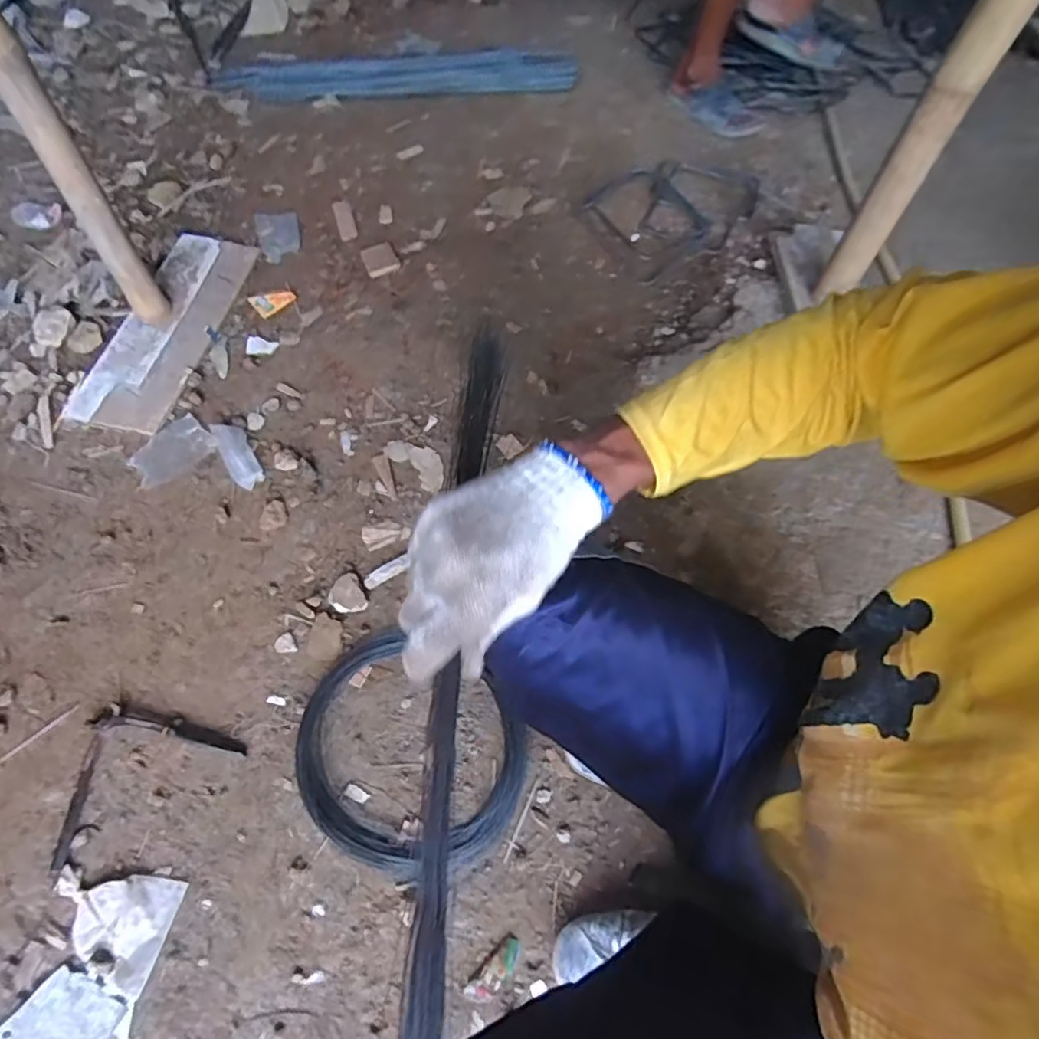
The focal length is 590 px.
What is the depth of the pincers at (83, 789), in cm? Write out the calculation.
Endpoints: (49, 875), (246, 746)
True size: about 31.4 cm
Size in pixels = sqrt((246 - 49)^2 + (875 - 746)^2) = 235 px
Distance from the camera = focal length * true size / size in pixels = 590 * 31.4 / 235 = 78.8 cm
